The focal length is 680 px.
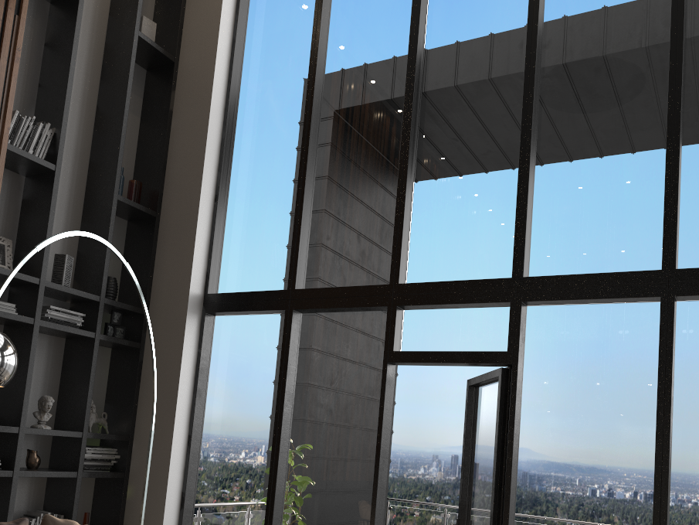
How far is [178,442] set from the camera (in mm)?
5109

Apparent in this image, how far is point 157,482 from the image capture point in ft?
16.5

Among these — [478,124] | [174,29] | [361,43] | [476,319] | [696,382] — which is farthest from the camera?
[174,29]

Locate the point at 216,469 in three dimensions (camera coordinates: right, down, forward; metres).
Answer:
(-1.04, 1.60, 5.10)

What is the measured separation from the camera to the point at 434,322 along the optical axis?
14.9 ft

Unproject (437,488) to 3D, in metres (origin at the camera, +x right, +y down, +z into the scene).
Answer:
(2.94, 7.46, 21.64)

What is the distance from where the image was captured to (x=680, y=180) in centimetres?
402

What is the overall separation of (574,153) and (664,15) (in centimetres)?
93

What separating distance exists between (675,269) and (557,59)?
1.65 meters

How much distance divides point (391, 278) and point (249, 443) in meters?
1.67

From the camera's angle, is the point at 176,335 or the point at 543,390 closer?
the point at 543,390

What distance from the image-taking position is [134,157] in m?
6.03

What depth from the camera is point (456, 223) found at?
467cm

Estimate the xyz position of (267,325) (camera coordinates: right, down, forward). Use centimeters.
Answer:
(-63, 48, 524)

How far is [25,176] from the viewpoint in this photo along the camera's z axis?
16.7ft

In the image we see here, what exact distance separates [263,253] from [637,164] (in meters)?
2.77

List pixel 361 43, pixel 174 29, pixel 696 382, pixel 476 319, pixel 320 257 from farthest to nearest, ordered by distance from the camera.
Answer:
pixel 174 29 → pixel 361 43 → pixel 320 257 → pixel 476 319 → pixel 696 382

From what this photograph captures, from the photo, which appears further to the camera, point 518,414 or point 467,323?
point 467,323

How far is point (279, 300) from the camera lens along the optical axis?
511 cm

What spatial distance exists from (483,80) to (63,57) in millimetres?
3006

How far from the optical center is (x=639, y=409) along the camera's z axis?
3745mm

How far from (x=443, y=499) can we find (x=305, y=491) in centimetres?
1823

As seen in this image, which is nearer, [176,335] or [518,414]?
[518,414]
